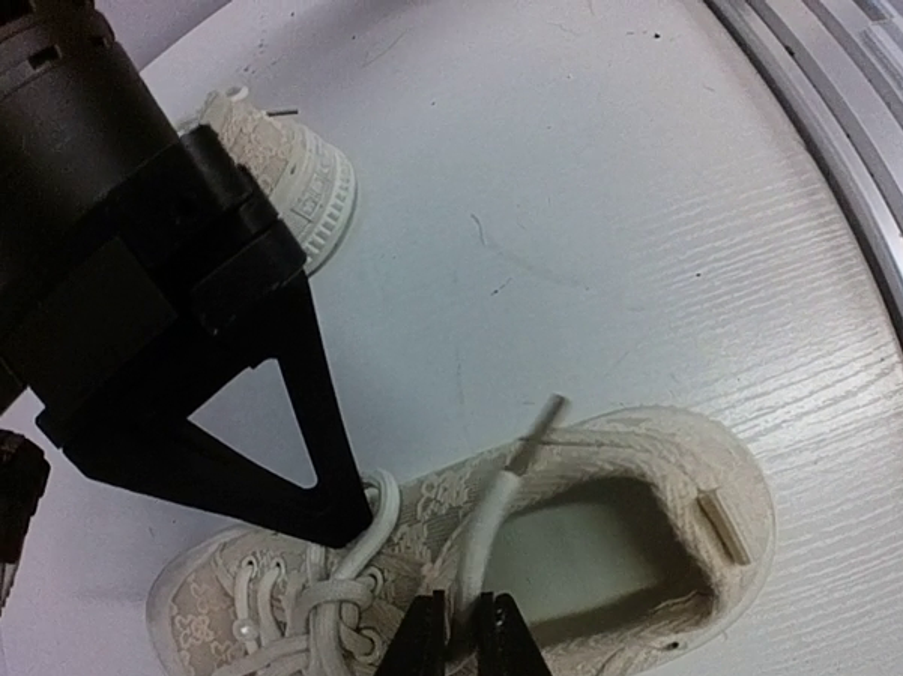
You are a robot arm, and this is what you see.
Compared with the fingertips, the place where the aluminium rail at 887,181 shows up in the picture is higher.
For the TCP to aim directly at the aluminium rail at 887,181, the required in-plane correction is 6.5 inches right and 3.3 inches up.
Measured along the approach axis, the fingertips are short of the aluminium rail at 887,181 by 3.9 inches.
